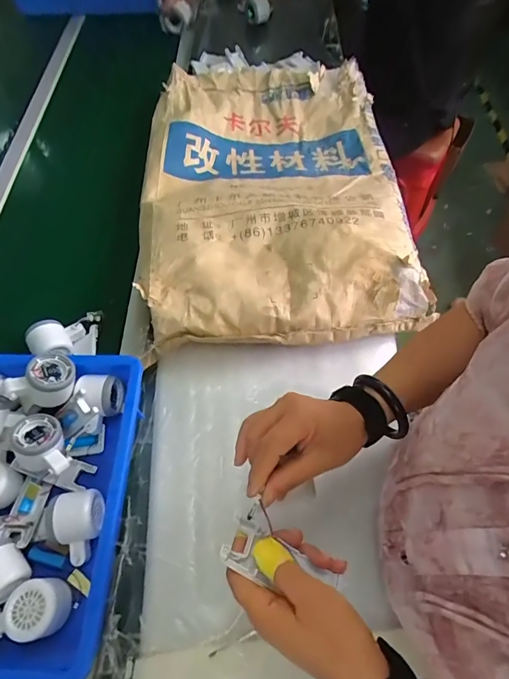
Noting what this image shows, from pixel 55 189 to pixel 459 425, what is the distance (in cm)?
153.1

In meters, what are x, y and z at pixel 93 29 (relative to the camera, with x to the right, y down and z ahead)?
(-0.544, -1.048, 1.351)

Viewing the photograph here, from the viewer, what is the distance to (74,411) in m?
0.544

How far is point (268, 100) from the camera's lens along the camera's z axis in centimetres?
91.9

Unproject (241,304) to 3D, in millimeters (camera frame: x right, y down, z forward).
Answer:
(-19, -51, 587)

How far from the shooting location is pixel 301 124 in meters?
0.884

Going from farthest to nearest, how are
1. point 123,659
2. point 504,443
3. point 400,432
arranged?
point 123,659 → point 400,432 → point 504,443

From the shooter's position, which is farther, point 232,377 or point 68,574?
point 232,377

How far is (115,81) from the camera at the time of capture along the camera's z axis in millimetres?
1478

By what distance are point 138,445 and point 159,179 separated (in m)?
0.479

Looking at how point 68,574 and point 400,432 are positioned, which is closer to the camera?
point 400,432

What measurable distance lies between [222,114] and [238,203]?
1.054ft

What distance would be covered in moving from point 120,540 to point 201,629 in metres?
0.147

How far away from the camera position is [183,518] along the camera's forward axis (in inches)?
20.82

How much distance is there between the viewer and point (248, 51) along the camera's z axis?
100.3 cm

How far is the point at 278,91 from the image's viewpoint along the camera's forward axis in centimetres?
93.1

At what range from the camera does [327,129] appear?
0.900 meters

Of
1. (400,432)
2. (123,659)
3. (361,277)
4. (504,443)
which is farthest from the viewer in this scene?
(361,277)

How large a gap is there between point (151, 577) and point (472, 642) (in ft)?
1.214

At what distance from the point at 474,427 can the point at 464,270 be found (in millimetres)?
1516

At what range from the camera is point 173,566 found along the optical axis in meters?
0.499

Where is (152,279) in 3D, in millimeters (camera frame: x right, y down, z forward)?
(-157, -93, 614)

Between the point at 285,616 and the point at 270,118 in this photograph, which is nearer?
the point at 285,616
